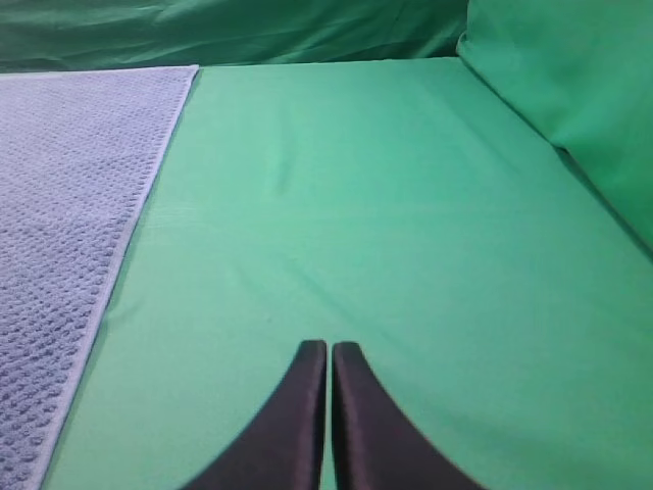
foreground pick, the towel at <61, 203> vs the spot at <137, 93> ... the towel at <61, 203>
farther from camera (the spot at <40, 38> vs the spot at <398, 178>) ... the spot at <40, 38>
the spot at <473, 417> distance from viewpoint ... 11.8 inches
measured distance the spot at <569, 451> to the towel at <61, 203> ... 14.7 inches
